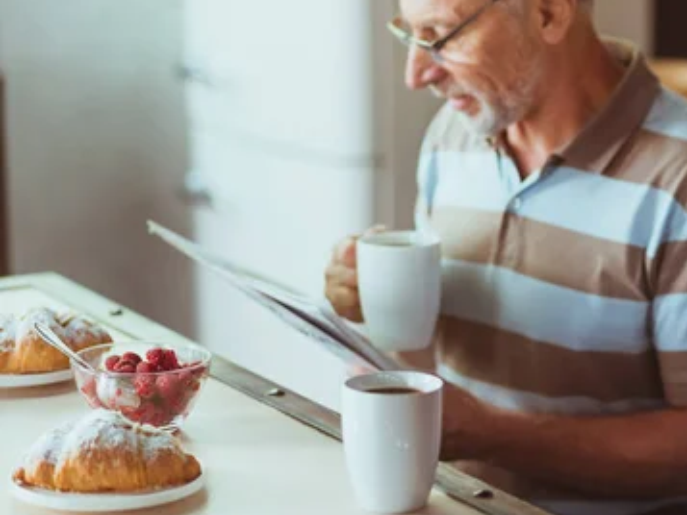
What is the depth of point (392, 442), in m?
2.17
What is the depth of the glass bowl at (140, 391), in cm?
234.2
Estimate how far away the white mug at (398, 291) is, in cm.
262.5
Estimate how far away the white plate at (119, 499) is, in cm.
217.6
